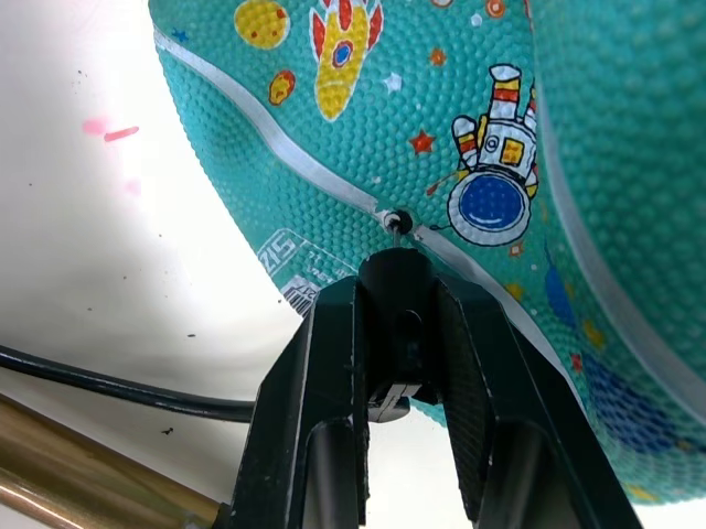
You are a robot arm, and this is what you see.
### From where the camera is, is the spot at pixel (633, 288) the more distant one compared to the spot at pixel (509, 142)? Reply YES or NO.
NO.

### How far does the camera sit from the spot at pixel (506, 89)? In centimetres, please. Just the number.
9.2

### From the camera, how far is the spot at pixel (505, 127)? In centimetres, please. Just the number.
9.4

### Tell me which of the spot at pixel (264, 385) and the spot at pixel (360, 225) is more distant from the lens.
spot at pixel (360, 225)

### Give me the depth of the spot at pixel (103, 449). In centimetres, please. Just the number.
16.5

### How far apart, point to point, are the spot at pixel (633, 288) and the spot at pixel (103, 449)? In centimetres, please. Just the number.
18.4

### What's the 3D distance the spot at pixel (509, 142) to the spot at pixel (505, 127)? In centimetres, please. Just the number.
0.3

